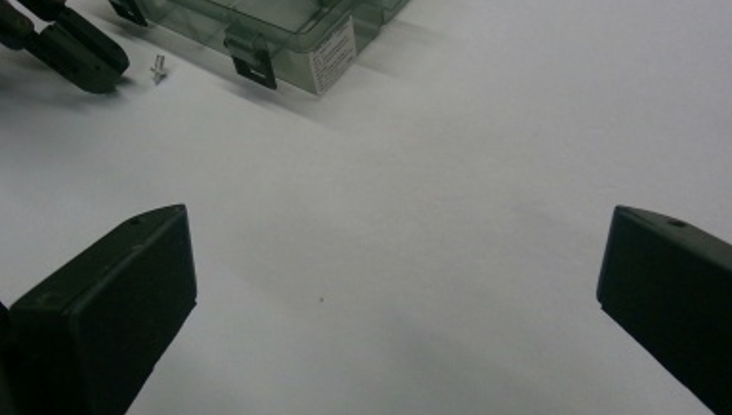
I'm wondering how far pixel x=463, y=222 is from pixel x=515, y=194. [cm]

2.8 cm

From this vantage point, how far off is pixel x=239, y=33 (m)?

0.204 m

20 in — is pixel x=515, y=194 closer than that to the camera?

yes

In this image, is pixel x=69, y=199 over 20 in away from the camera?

no

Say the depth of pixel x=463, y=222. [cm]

18.2 cm

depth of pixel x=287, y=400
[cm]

15.4 cm

